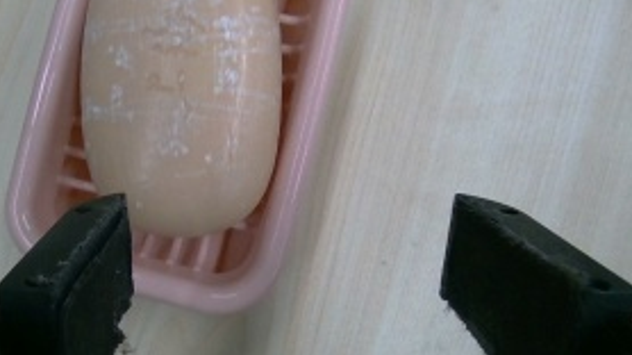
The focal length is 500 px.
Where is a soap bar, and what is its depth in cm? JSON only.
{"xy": [178, 76], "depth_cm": 13.1}
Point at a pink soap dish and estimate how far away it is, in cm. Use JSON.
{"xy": [298, 151], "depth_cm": 14.3}
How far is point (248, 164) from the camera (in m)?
0.135
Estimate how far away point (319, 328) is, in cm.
17.3
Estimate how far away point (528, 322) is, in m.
0.075
